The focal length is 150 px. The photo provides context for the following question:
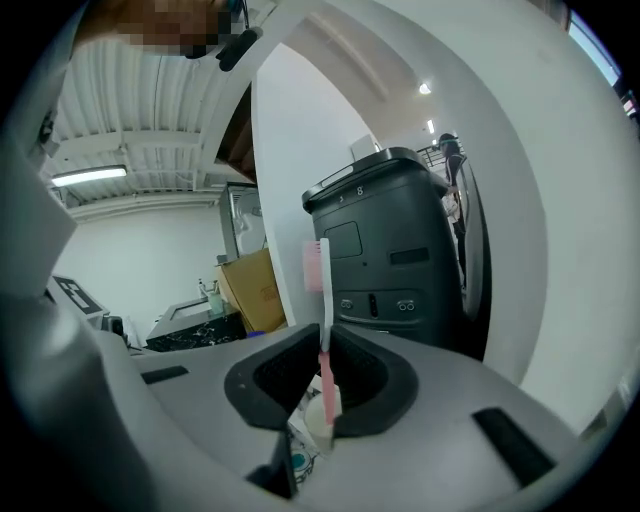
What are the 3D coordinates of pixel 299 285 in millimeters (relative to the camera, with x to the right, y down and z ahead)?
(-132, 183, 789)

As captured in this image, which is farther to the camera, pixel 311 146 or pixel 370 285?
pixel 311 146

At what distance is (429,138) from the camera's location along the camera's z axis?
3.785 metres

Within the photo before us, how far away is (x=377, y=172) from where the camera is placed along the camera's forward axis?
433mm

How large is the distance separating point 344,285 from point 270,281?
450mm

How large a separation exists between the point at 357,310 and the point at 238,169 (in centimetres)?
255.5

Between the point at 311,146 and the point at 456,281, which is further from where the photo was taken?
the point at 311,146

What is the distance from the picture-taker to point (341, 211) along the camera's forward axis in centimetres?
54.8

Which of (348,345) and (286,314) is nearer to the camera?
(348,345)

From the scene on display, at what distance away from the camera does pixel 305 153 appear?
3.220ft

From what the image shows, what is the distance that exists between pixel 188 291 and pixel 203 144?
269.4cm

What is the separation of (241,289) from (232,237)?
0.946 metres

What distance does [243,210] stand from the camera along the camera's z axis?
4.845 ft

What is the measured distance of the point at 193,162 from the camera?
68.47 inches

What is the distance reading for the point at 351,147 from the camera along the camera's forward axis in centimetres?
154.8

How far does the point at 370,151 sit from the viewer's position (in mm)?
1412

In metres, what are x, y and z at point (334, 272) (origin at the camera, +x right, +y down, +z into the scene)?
(0.042, 0.086, 0.610)

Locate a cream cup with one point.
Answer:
[319,421]
